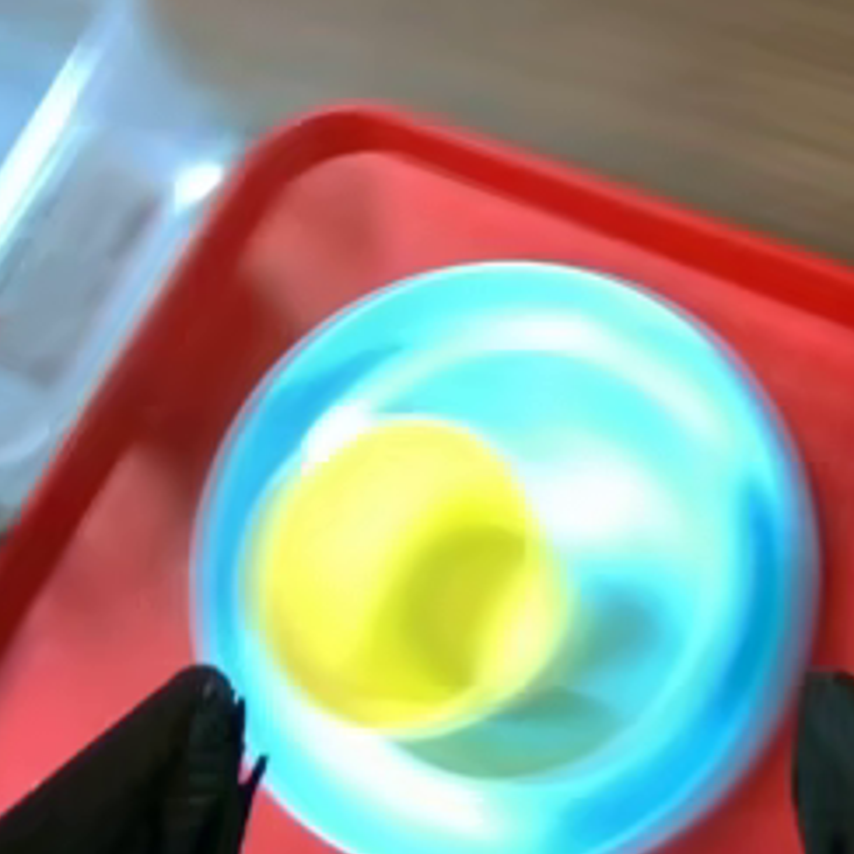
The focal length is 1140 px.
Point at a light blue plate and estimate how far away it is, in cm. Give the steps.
Location: (537, 355)
Edges: (371, 300), (646, 851)
Size in the image = √((646 − 371)² + (851 − 300)²) = 616 px
True size ≈ 18.8 cm
Depth = focal length × true size / size in the image = 1140 × 18.8 / 616 = 34.8 cm
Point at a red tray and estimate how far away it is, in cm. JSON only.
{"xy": [372, 197], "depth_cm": 42.2}
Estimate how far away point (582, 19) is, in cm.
43.6
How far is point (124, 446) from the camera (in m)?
0.405
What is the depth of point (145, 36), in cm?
36.2
